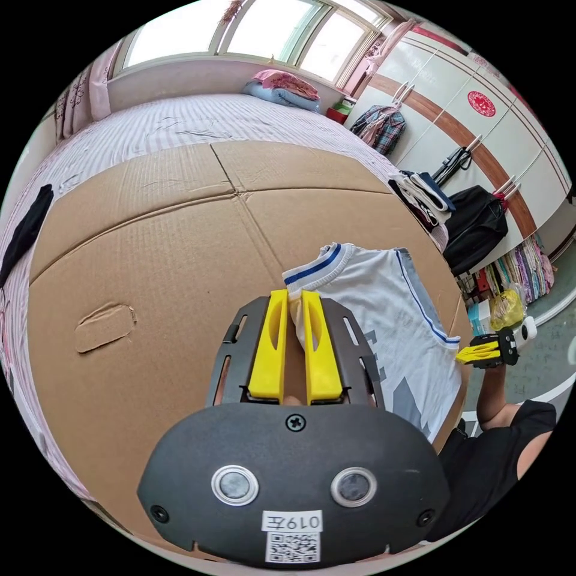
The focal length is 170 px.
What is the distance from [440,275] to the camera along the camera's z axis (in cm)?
62.3

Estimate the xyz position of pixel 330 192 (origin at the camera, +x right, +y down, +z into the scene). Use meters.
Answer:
(0.141, -0.354, 0.535)

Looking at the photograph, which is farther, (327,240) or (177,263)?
(327,240)

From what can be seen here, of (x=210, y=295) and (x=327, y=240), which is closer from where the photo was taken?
(x=210, y=295)

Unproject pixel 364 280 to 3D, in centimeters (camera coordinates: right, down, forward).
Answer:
(16.9, -2.7, 37.0)

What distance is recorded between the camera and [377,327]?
0.341m

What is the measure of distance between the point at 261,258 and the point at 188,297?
15.8 cm

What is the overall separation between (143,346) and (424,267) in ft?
2.962

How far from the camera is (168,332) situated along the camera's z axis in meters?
0.223

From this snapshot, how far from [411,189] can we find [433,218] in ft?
0.789

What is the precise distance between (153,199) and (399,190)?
136.8cm

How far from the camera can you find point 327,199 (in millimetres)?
507

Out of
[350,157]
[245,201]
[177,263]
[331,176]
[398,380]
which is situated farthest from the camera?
[350,157]

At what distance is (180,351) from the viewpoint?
0.220 metres

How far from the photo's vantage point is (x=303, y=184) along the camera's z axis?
0.500 meters

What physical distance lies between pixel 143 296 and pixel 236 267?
0.592 feet

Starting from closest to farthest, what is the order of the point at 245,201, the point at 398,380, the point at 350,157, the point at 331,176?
the point at 398,380 < the point at 245,201 < the point at 331,176 < the point at 350,157

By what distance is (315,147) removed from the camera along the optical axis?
792 millimetres

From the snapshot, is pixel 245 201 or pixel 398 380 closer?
pixel 398 380

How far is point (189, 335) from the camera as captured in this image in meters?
0.234

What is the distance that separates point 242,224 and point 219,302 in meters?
0.185

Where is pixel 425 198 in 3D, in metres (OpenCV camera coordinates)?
(0.862, -0.602, 0.779)

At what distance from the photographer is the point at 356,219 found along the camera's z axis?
51.4cm
